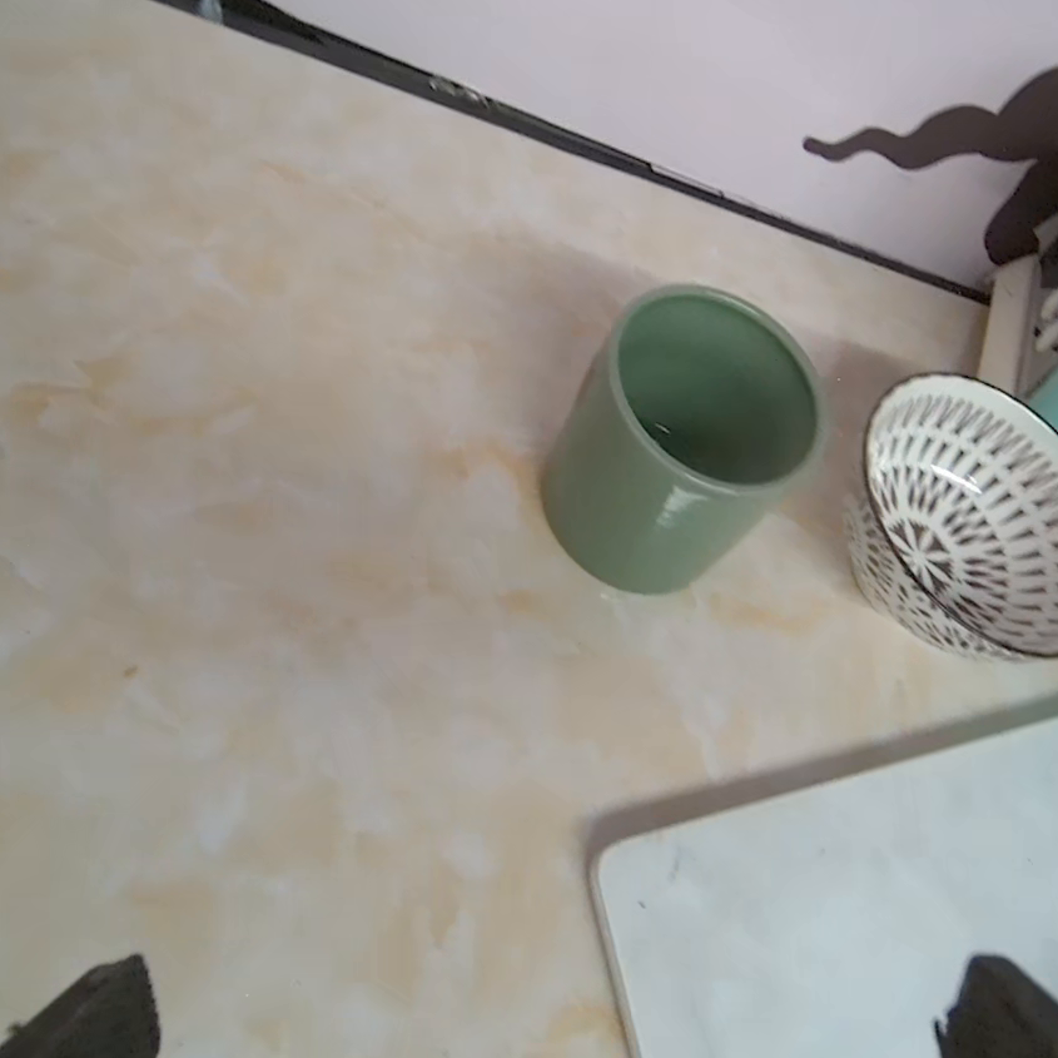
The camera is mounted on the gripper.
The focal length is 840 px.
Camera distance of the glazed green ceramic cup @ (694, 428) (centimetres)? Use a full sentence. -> From where the picture was taken, the glazed green ceramic cup @ (694, 428) is about 32.8 cm away.
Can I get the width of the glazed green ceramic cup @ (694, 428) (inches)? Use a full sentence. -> Side to side, the width of the glazed green ceramic cup @ (694, 428) is about 2.7 in.
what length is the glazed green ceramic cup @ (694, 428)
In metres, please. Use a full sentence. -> The physical length of the glazed green ceramic cup @ (694, 428) comes to roughly 0.105 m.
